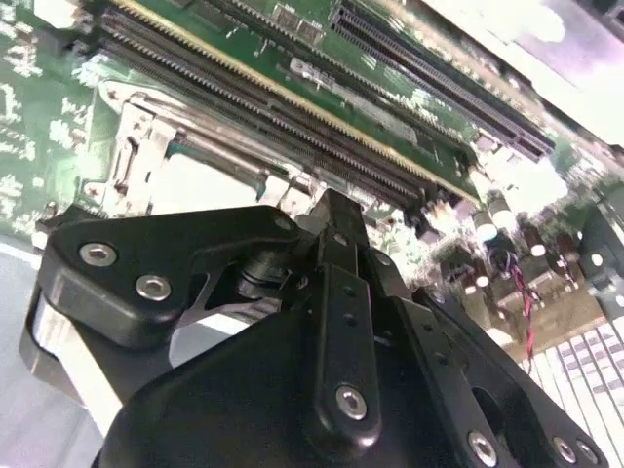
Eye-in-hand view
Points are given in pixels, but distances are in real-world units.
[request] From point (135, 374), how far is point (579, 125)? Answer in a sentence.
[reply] I get 3.5 inches.
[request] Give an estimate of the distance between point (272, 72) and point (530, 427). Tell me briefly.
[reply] Approximately 4.2 inches.
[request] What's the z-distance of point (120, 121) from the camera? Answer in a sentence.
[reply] I'd say 6.1 inches.
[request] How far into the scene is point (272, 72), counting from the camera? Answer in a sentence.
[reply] That's 4.3 inches.
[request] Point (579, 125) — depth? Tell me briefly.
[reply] 2.6 inches, roughly.
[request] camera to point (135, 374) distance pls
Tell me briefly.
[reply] About 2.6 inches.
